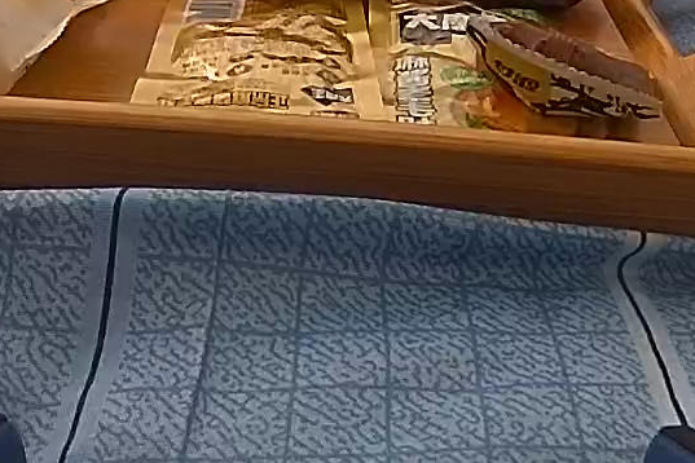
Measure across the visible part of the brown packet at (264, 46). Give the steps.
Physical span ≈ 6.6 cm
Edges: (155, 39), (371, 53)
Span in pixels = √((371 - 155)² + (53 - 39)²) = 216 px
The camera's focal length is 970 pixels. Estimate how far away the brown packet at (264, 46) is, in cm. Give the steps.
Depth = focal length × physical span / span in pixels = 970 × 6.6 / 216 = 29.6 cm
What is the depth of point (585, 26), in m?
0.33
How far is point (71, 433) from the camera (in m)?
0.16
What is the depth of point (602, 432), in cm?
16.2
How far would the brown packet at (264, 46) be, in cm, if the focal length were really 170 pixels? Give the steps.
Depth = focal length × physical span / span in pixels = 170 × 6.6 / 216 = 5.2 cm
